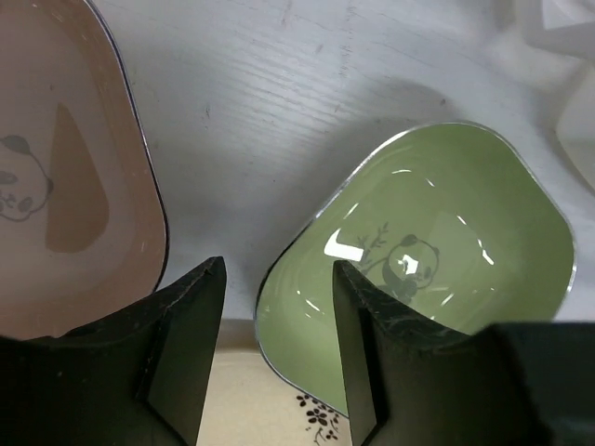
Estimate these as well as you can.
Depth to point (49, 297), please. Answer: Around 16.9 centimeters.
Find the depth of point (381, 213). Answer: Roughly 18.9 centimeters from the viewpoint.
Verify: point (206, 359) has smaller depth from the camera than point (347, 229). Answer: yep
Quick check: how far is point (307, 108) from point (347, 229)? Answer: The distance is about 6.4 centimeters.
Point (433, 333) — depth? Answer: Roughly 7.5 centimeters.
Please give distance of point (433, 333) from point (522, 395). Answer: The distance is about 4.4 centimeters.
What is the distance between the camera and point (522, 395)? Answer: Somewhere near 3.2 centimeters.
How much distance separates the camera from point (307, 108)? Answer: I'd say 16.4 centimeters.
